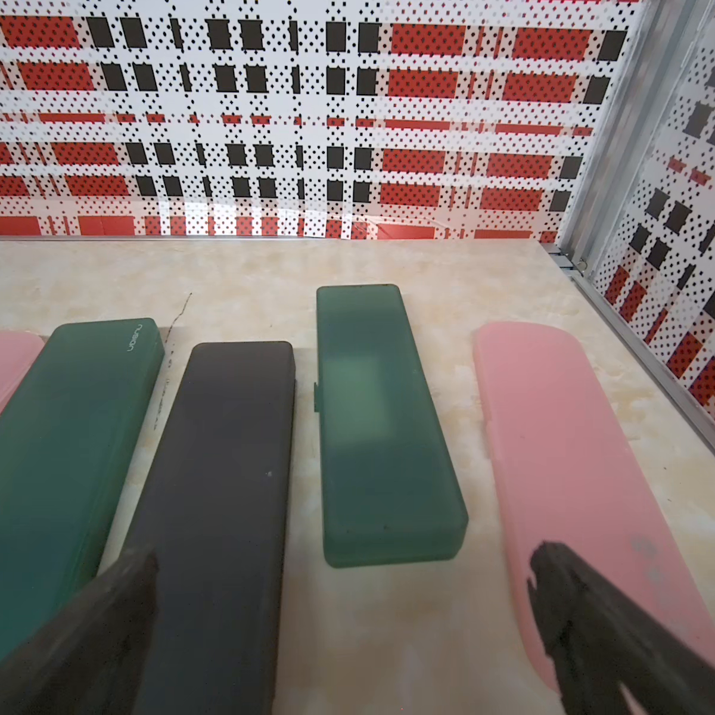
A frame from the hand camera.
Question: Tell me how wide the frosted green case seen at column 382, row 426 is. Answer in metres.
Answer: around 0.069 metres

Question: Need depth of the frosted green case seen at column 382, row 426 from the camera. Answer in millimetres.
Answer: around 230 millimetres

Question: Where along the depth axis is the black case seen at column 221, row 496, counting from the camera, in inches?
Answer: around 7.8 inches

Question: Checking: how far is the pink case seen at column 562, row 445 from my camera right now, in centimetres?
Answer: around 25.2 centimetres

